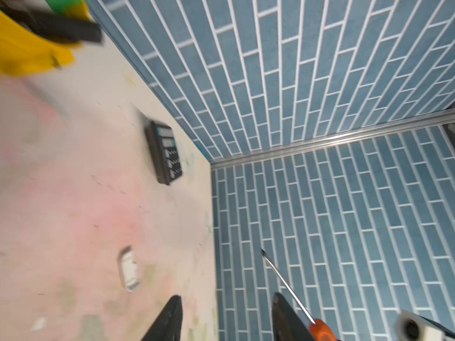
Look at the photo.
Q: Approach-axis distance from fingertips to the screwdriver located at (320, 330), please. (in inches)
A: I'd say 2.7 in.
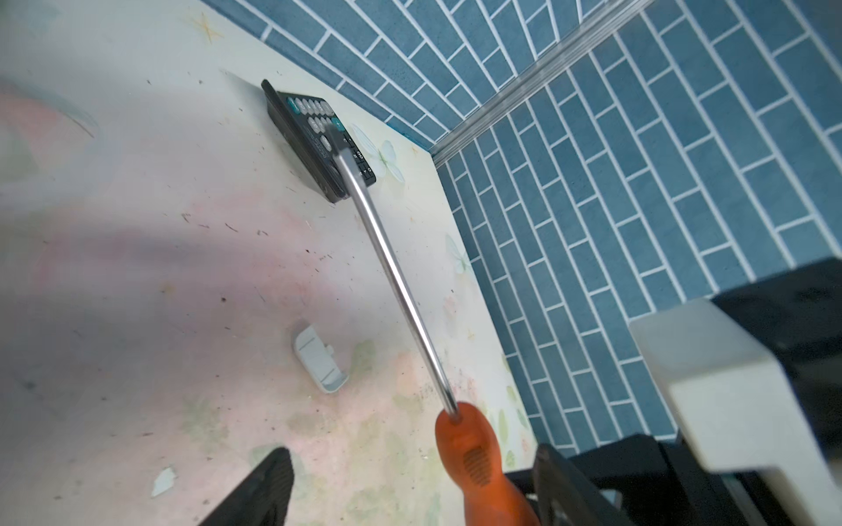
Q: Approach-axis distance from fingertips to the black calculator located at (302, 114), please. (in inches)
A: I'd say 12.3 in.
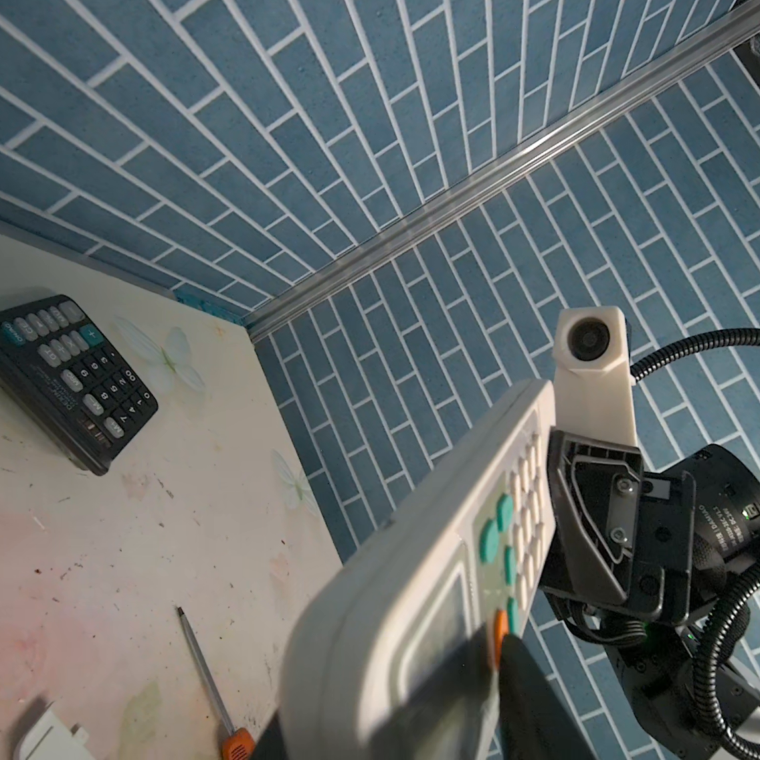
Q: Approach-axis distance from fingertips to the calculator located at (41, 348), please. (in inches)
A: I'd say 9.9 in.
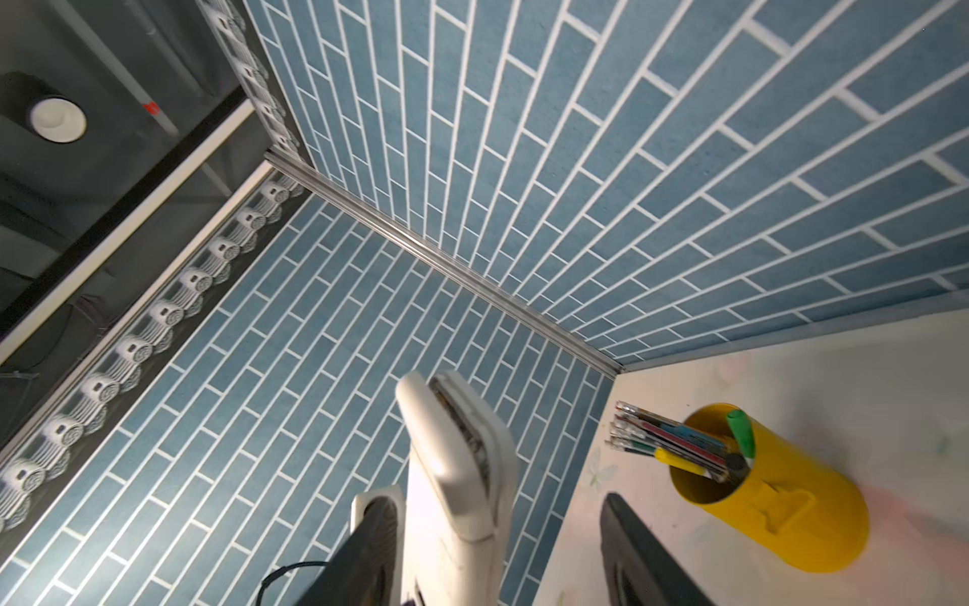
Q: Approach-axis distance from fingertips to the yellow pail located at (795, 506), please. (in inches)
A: I'd say 4.5 in.
